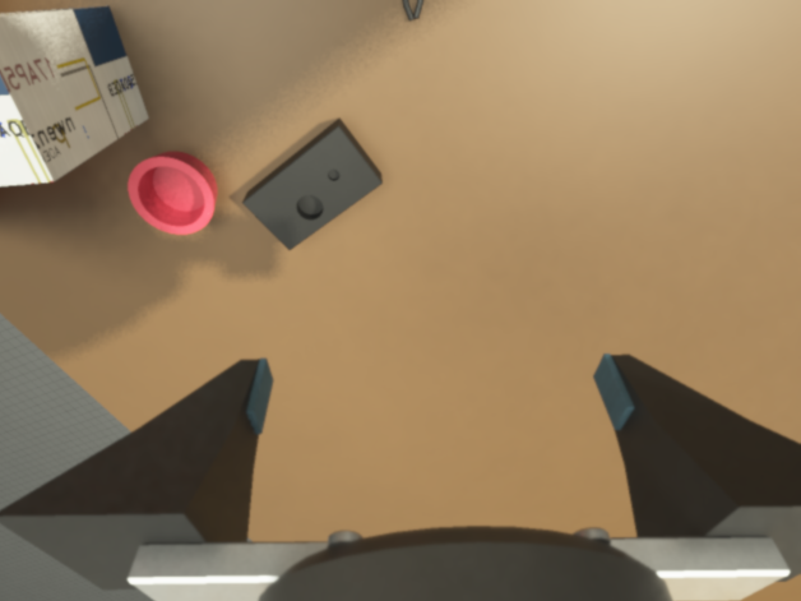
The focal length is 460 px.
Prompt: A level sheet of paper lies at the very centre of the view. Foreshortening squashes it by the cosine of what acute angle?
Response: 35 deg

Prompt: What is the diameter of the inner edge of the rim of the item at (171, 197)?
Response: 3.2 cm

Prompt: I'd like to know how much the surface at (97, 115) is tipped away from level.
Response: 90 deg

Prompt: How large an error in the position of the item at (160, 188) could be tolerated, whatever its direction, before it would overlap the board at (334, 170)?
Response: 1.4 cm

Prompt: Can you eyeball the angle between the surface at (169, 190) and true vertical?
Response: 90 deg

